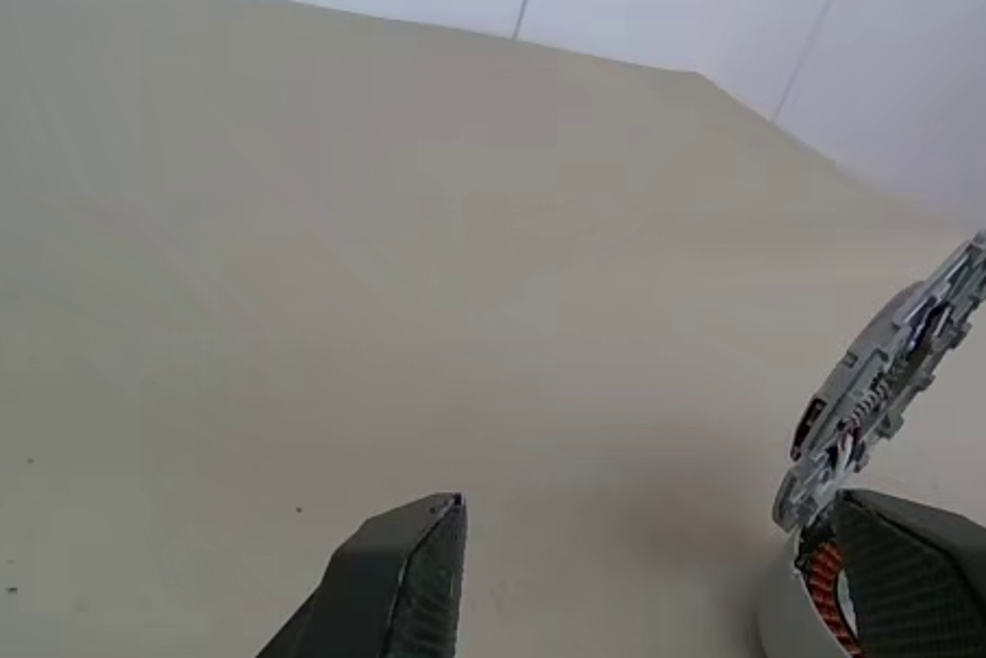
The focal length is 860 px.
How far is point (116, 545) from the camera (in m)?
0.196
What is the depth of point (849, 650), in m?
0.210
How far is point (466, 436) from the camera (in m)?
0.271
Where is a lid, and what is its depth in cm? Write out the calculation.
Location: (893, 356)
Edges: (778, 522), (984, 232)
Size in the image = √((984 − 778)² + (522 − 232)²) = 356 px
True size ≈ 8.7 cm
Depth = focal length × true size / size in the image = 860 × 8.7 / 356 = 21.0 cm
